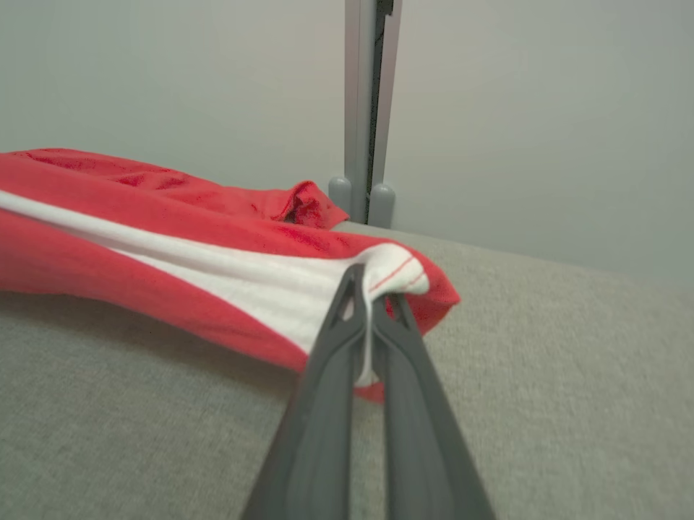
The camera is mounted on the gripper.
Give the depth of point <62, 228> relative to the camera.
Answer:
5.9 in
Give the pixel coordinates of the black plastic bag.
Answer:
not in this picture
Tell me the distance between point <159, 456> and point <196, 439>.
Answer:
0.6 in
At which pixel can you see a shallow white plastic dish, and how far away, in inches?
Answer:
shallow white plastic dish not found
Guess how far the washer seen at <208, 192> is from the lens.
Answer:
not found
